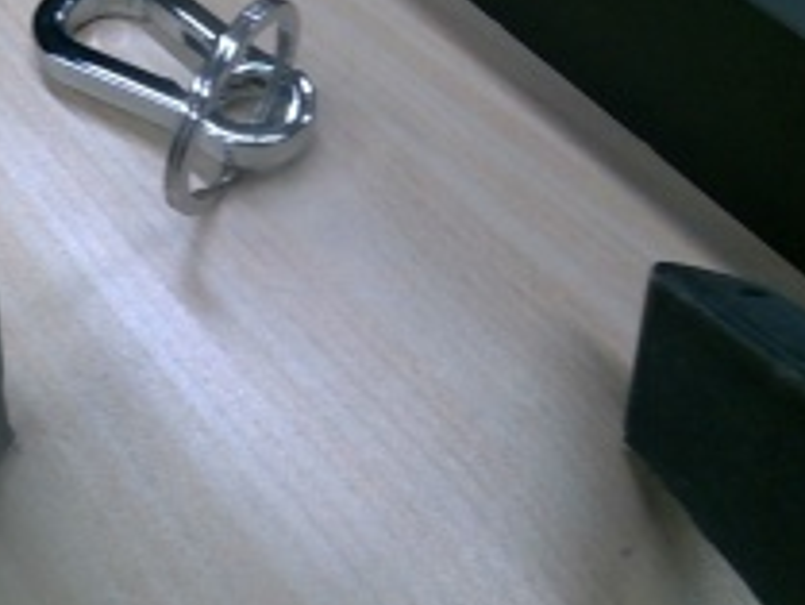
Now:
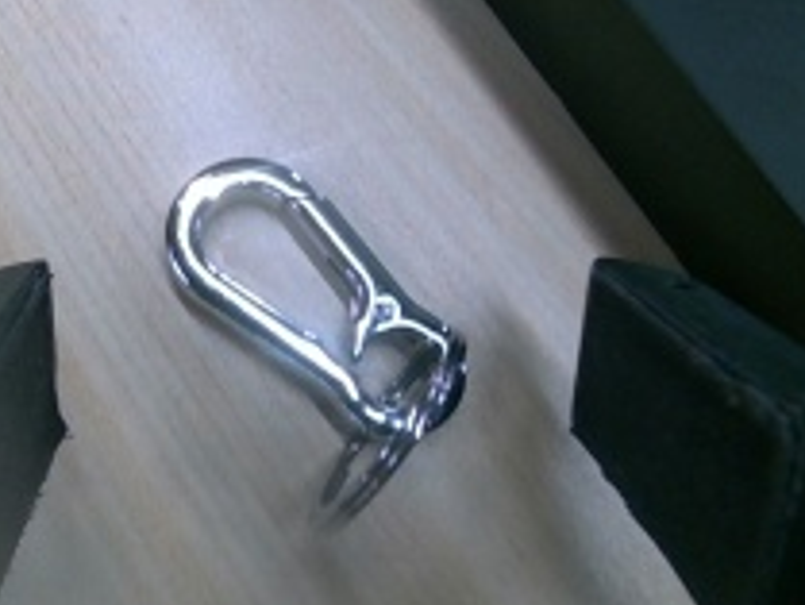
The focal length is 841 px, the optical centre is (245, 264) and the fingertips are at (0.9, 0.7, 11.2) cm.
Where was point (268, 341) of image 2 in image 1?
[128, 105]
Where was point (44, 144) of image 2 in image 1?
out of view
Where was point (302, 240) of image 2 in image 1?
[159, 35]
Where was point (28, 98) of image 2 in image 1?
out of view
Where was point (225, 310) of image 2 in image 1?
[86, 85]
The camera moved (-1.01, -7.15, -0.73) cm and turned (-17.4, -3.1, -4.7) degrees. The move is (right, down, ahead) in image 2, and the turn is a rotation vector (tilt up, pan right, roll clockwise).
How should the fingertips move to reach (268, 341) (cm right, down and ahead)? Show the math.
Match in image 1: (128, 105)
Lens distortion: small
Corrected for the turn = (128, 105) rotated by (17.4, 3.1, 4.7) degrees = (190, -192)
Disparity in y = -192 - 341 = -533 px
Pixels from centre = -192 - 264 = -456 px
Depth = (focal length * move down - pixels from centre * move ahead) / disparity = (841 * (-7.15) - (-456) * (-0.73)) / (-533) = (-6013.15 - 332.88) / (-533) = -6346.03 / (-533) = 11.9 cm
Right of the camera = (x - centre x) * depth / focal length = (268 - 245) * 11.9 / 841 = 0.3 cm
Down from the camera = (y - centre y) * depth / focal length = (341 - 264) * 11.9 / 841 = 1.1 cm
From the fingertips = (right, down, depth) - fingertips = (0.3, 1.1, 11.9) - (0.9, 0.7, 11.2) = (-0.6, 0.4, 0.7) cm
Would the fingertips close on that exact spot? maybe
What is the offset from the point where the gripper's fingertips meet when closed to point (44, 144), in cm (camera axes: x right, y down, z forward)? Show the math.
Match in image 1: out of view, so can't triangulate
Depth ≈ 12.9 cm
Right of the camera = (x - centre x) * depth / focal length = (44 - 245) * 12.9 / 841 = -3.1 cm
Down from the camera = (y - centre y) * depth / focal length = (144 - 264) * 12.9 / 841 = -1.8 cm
From the fingertips = (right, down, depth) - fingertips = (-3.1, -1.8, 12.9) - (0.9, 0.7, 11.2) = (-4.0, -2.5, 1.7) cm
Would the fingertips close on that exact spot? no
